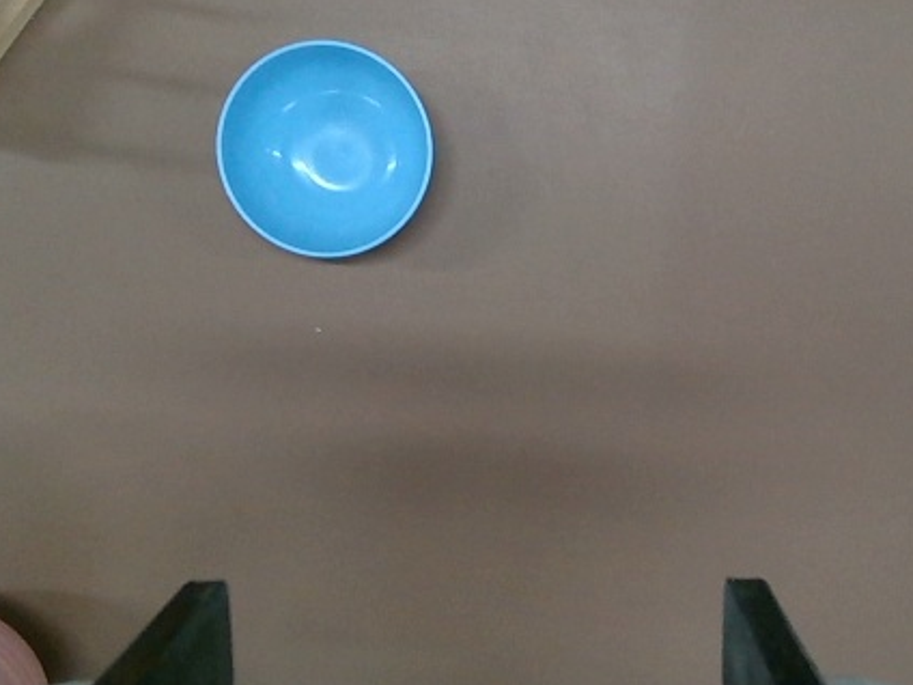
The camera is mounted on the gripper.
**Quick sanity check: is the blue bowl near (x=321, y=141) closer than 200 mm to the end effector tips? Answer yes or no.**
No

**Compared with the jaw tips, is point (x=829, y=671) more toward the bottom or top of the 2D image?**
Bottom

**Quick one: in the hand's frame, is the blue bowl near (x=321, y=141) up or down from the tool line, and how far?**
Up 121 mm

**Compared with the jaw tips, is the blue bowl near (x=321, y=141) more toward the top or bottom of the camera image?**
Top

